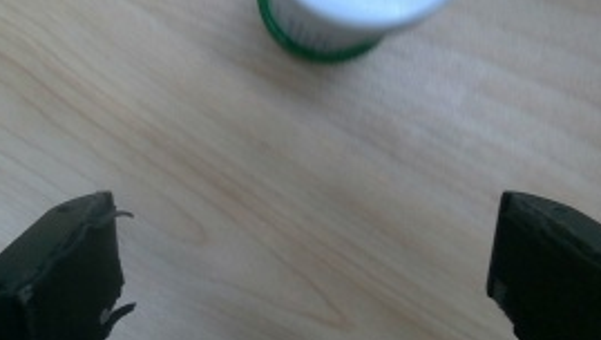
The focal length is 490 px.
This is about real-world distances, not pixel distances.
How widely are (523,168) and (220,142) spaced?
87mm

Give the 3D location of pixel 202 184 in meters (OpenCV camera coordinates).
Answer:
(-0.028, 0.004, 0.137)

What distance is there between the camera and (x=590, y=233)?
0.077 m

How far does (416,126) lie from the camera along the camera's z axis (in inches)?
5.50

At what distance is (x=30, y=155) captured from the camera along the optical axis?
13.2 centimetres

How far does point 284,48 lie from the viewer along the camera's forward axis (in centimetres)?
13.4

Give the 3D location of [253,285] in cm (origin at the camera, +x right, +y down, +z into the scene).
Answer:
(-1.4, 3.4, 14.0)

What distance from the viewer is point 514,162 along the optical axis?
0.143m

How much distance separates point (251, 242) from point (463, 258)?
0.062 meters

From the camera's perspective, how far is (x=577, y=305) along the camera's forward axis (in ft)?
0.242

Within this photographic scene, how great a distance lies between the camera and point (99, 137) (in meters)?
0.133

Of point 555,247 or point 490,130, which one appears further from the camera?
point 490,130

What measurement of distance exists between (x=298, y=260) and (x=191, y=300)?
3.4 centimetres

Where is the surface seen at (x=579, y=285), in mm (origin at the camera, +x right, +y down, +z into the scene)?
(41, 17, 73)

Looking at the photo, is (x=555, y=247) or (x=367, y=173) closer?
(x=555, y=247)

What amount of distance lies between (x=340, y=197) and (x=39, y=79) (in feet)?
0.297

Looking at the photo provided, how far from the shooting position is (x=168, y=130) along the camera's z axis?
13.4 centimetres

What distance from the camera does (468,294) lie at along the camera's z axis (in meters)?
0.146

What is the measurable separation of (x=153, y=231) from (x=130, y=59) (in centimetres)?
4.9

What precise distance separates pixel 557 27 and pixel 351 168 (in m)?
0.068
